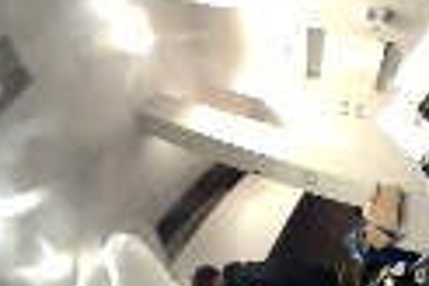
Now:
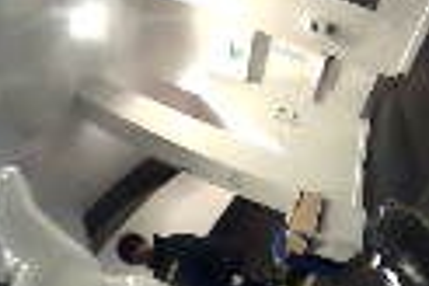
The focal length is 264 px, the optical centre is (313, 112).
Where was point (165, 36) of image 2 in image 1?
[218, 43]
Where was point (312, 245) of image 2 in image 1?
[394, 239]
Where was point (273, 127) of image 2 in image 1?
[337, 121]
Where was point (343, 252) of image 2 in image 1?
[425, 243]
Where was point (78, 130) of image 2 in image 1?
[142, 146]
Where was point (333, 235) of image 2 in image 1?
[414, 227]
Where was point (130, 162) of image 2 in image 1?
[198, 169]
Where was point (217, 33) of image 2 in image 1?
[271, 33]
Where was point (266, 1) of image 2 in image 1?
out of view
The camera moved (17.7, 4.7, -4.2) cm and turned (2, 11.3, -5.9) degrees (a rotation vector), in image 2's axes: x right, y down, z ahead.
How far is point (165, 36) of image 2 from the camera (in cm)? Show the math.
Match in image 1: (218, 43)
Lens distortion: too large to triangulate
Depth ≈ 410.2 cm
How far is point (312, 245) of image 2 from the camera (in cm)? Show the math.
Match in image 1: (394, 239)
Lens distortion: too large to triangulate
Depth ≈ 256.6 cm
